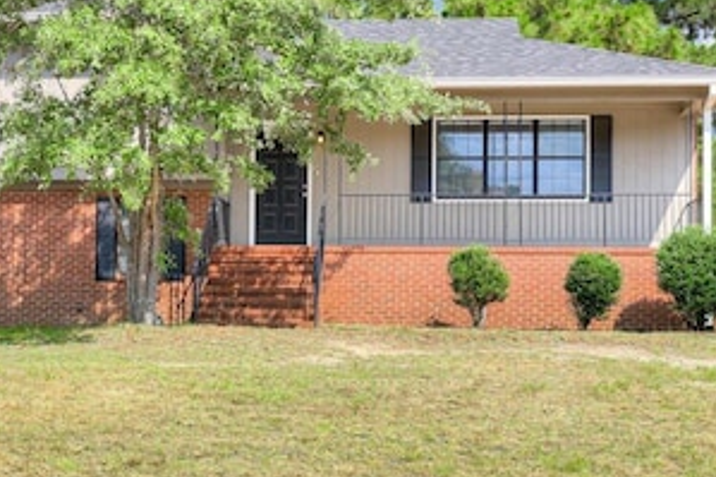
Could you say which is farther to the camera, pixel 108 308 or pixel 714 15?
pixel 714 15

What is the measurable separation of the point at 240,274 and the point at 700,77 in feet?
24.3

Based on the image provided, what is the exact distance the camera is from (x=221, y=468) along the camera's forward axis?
6.23m

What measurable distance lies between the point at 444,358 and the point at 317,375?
1.68 metres

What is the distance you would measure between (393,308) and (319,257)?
1535 mm

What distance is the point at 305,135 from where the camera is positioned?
14.2 meters

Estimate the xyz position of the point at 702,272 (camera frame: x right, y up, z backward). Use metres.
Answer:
(4.47, -0.43, -13.86)

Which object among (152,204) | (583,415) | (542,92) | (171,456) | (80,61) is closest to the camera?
(171,456)

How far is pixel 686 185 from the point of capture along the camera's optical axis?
17023 mm

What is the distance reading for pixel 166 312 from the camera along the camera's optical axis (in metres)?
16.1

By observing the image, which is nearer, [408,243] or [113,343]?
[113,343]

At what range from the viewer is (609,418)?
7.59 metres

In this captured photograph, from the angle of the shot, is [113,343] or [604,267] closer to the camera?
[113,343]

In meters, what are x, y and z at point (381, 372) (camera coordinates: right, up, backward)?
(0.20, -1.20, -9.35)

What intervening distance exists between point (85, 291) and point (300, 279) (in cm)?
379

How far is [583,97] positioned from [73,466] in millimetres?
12153

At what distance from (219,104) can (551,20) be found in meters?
14.8

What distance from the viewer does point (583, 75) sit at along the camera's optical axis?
15.7 meters

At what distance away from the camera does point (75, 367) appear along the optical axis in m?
9.54

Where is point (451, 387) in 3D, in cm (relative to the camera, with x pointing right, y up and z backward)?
(76, -122, -866)

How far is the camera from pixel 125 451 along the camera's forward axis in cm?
654

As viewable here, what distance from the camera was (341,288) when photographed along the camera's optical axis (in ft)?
51.8

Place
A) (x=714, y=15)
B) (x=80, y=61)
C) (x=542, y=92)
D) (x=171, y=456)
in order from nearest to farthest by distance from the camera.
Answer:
(x=171, y=456) → (x=80, y=61) → (x=542, y=92) → (x=714, y=15)
